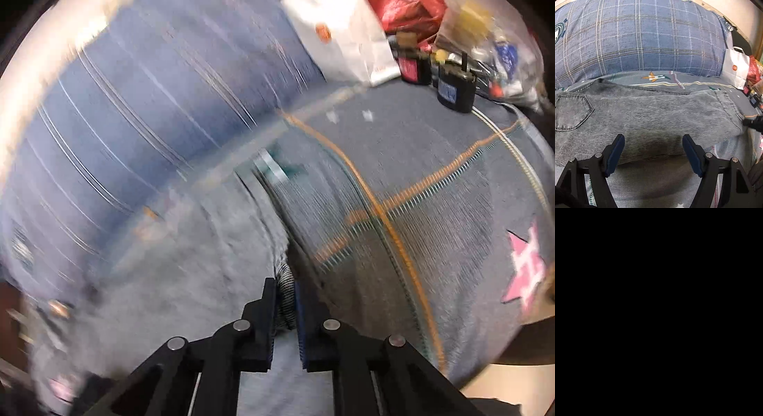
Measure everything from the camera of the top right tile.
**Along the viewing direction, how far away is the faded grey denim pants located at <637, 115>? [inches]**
7.5

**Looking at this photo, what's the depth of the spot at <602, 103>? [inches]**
8.0

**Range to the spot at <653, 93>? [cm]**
26.7

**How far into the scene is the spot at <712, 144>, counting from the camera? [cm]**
17.0

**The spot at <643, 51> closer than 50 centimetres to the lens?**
Yes.

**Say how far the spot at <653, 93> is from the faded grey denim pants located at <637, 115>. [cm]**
9.6

